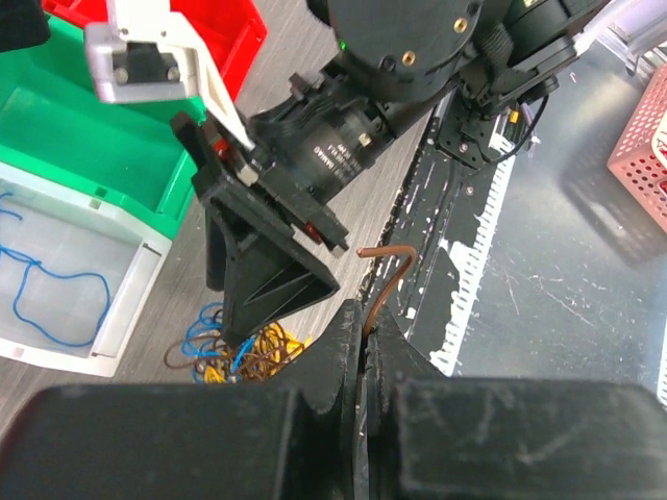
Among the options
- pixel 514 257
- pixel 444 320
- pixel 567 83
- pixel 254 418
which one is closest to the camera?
pixel 254 418

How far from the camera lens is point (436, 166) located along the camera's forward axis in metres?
0.551

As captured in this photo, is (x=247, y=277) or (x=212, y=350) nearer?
(x=247, y=277)

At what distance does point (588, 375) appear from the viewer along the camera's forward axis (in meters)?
0.566

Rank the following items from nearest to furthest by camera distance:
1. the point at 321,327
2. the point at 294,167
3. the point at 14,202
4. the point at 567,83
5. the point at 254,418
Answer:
the point at 254,418
the point at 294,167
the point at 14,202
the point at 321,327
the point at 567,83

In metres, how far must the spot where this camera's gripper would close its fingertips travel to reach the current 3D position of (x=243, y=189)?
0.089

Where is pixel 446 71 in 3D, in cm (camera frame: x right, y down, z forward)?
(4.9, -7.7, 19.0)

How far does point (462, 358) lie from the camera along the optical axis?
50.8cm

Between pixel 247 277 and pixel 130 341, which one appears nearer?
pixel 247 277

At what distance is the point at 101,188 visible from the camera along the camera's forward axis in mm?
347

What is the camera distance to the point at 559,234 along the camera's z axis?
597 millimetres

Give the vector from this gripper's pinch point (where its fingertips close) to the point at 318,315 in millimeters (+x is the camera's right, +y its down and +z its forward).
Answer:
(-24, 48, 317)

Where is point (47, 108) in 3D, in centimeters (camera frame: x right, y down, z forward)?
(-25.3, -12.5, 41.8)

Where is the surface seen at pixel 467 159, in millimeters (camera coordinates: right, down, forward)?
(170, -114, 559)

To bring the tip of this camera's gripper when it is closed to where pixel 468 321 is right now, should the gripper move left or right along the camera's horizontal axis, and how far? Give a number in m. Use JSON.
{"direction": "right", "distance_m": 0.150}

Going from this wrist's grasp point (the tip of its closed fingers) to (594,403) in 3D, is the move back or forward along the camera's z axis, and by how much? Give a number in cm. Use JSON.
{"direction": "back", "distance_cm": 11.7}

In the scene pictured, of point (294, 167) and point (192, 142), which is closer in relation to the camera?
point (294, 167)

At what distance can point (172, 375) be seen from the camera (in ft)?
1.346

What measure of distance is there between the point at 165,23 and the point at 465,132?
1.469 feet

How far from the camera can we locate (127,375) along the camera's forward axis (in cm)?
39.9

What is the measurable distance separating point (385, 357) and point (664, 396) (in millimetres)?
723

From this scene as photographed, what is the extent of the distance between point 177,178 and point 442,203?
0.993ft

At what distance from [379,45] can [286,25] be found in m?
0.407

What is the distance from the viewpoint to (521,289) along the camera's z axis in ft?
1.829

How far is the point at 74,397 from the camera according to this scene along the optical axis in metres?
0.035

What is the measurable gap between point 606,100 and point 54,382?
2.660 ft

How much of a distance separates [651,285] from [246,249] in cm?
66.9
